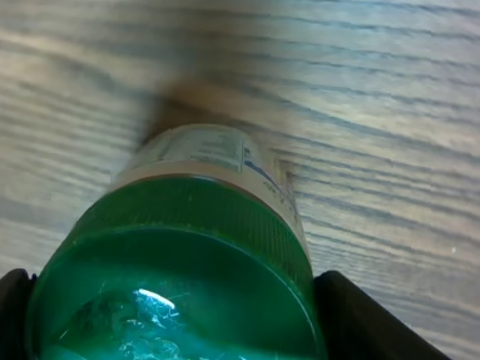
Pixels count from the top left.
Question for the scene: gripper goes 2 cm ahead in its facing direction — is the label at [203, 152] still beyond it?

yep

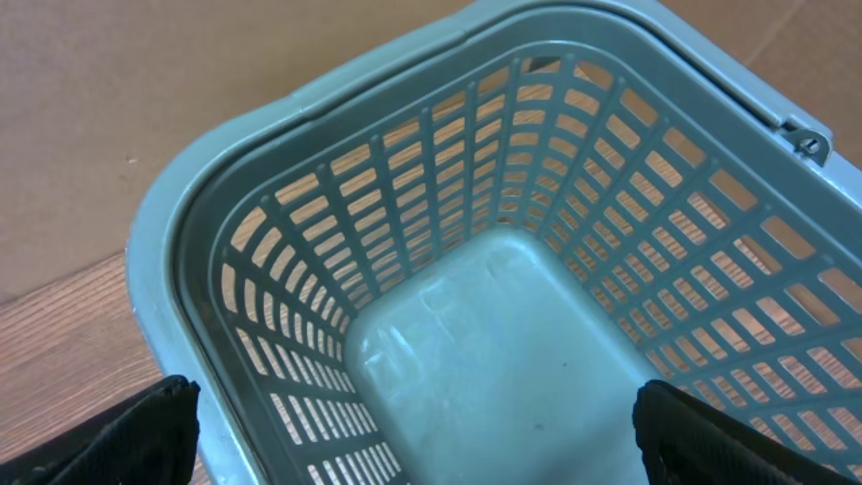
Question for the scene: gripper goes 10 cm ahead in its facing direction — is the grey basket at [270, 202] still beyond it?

yep

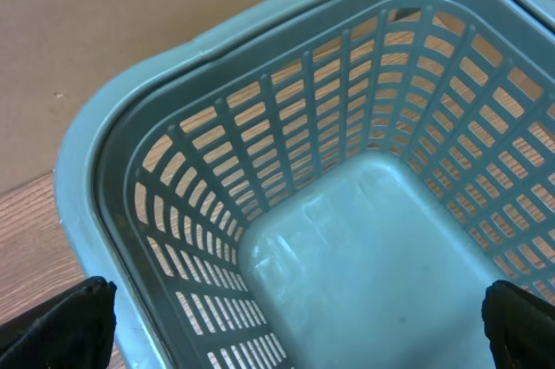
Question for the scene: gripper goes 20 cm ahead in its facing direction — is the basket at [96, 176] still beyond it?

nope

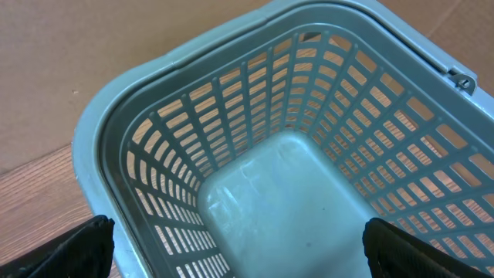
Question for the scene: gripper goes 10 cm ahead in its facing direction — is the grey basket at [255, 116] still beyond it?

yep

